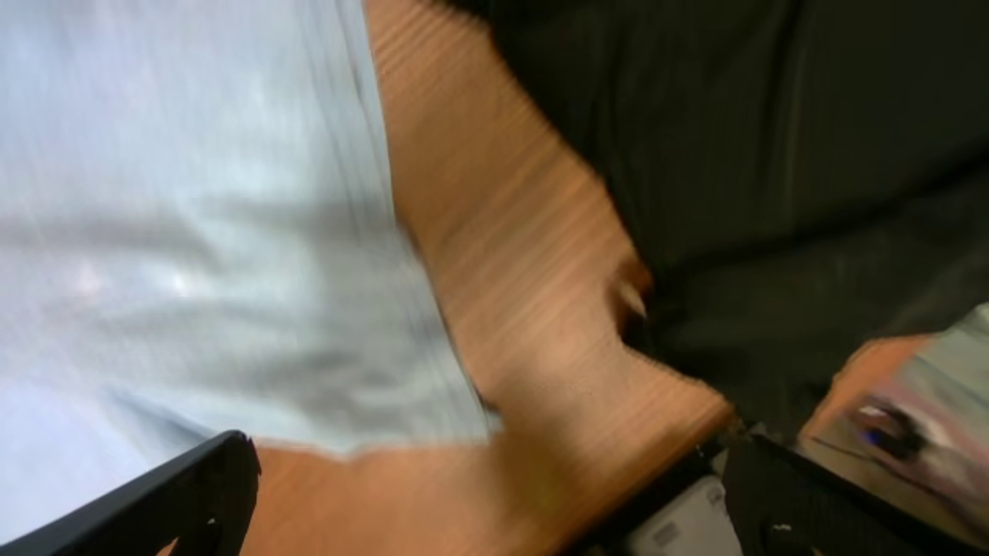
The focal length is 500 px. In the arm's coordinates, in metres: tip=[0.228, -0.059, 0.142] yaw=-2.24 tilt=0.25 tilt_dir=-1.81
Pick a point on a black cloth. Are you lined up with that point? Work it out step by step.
Black cloth: pixel (774, 121)
Going straight down, the gripper lands at: (419, 249)
Error right in the image ~ 0.173 m
Error up in the image ~ 0.057 m
Image right, in the arm's axes = (cos(yaw), sin(yaw)) = (cos(-2.24), sin(-2.24)) = (-0.620, -0.784)
Image up, in the arm's axes = (-sin(yaw), cos(yaw)) = (0.784, -0.620)
Move = error right * image right + error up * image up = 0.173 * (-0.620, -0.784) + 0.057 * (0.784, -0.620) = (-0.063, -0.171) m
Goal = tip + move = (0.228, -0.059) + (-0.063, -0.171) = (0.165, -0.230) m
Distance to move = sqrt((-0.063)**2 + (-0.171)**2) = 0.182 m
Lined up (within 0.02 m)? 0.182 >= 0.02, so no
